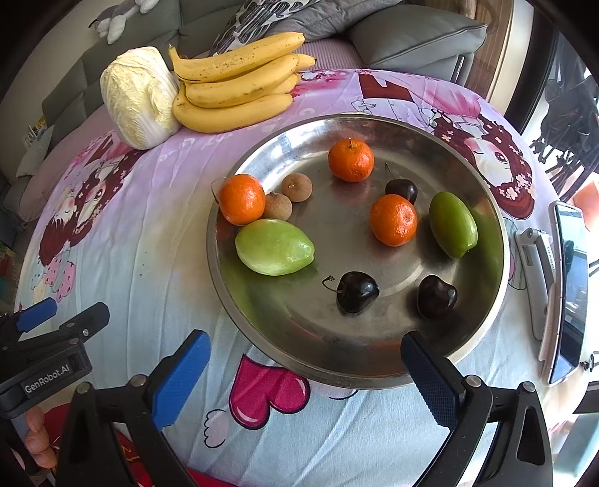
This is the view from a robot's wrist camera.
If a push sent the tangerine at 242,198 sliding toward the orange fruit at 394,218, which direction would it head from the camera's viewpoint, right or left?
right
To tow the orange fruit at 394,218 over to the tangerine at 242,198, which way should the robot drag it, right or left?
left
